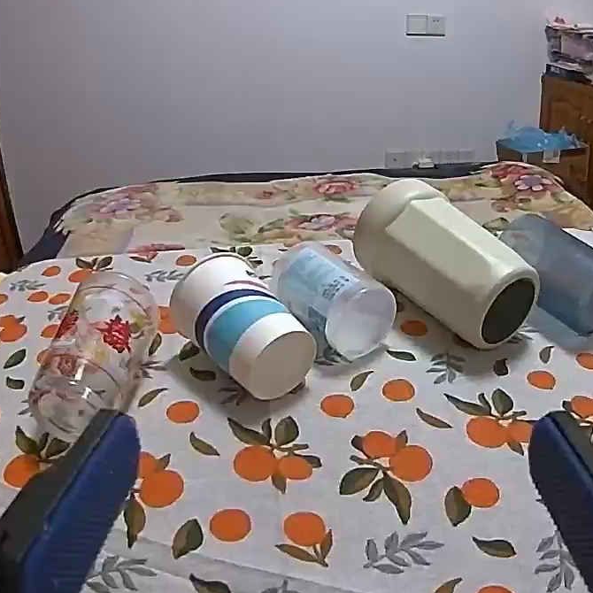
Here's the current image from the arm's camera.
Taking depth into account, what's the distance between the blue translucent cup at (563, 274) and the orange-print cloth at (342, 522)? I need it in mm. 251 mm
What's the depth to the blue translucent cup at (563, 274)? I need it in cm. 38.9 cm
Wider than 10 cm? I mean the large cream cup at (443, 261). No
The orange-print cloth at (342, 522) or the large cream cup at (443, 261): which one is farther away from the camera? The large cream cup
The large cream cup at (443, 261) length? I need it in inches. 5.9 in
